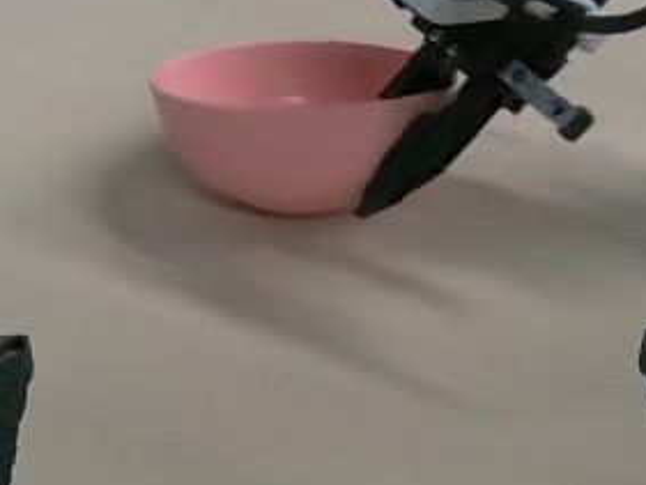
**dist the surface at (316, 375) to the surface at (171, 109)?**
approximately 13.9 cm

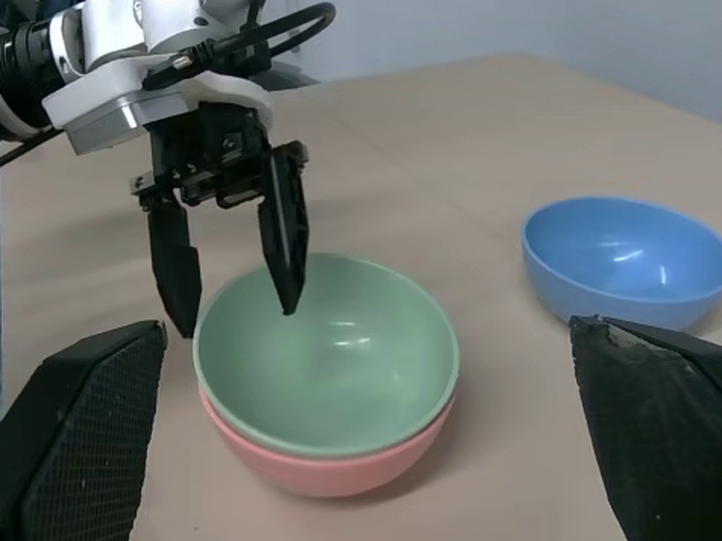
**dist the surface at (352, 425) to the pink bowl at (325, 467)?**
approximately 7.6 cm

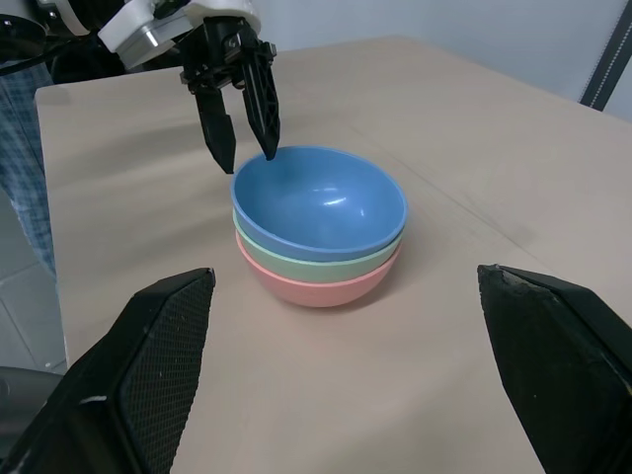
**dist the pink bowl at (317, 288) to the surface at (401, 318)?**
approximately 8.6 cm

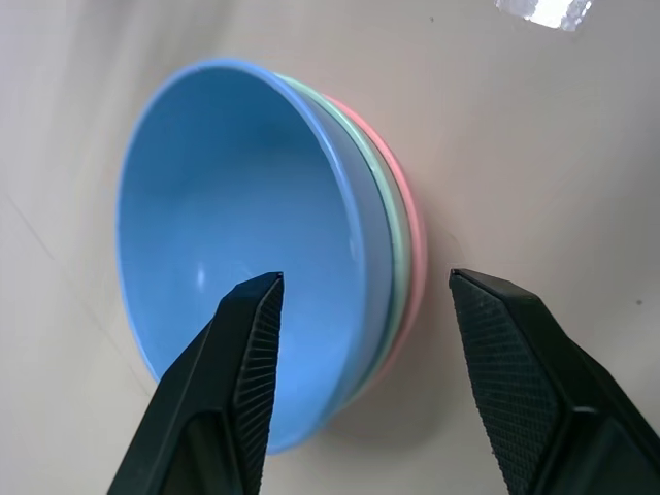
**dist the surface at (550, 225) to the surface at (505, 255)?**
approximately 2.1 cm

